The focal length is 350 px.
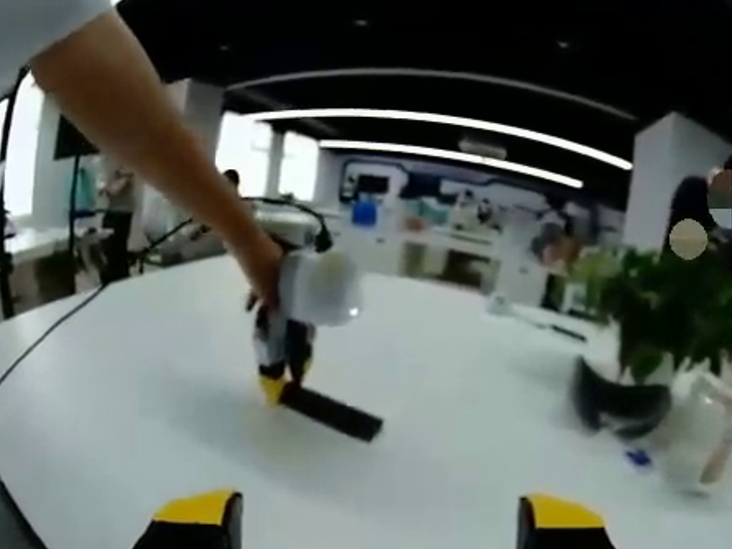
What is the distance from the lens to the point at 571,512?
7.1 centimetres

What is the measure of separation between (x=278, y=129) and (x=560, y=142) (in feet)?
14.315

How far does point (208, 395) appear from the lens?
0.384m

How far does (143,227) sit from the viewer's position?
2969mm

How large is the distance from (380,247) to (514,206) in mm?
3242

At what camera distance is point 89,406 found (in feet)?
0.988

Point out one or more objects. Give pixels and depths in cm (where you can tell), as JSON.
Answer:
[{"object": "potted plant", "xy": [653, 318], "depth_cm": 37.8}, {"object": "clear container", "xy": [699, 431]}]

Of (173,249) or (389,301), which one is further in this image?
(173,249)

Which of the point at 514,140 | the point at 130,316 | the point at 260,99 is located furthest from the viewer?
the point at 514,140

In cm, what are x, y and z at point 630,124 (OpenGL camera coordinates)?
(280.6, 179.6, -273.0)

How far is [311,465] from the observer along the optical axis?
29.5 centimetres

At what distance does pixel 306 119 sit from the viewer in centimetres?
538.1

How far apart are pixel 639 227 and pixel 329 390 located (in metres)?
3.335

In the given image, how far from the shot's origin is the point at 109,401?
32.2 centimetres

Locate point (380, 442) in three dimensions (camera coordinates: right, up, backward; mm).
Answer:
(15, -180, -343)

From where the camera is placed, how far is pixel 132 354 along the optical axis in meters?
0.444

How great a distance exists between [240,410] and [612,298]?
22.37 inches

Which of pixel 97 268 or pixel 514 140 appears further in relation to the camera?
pixel 514 140
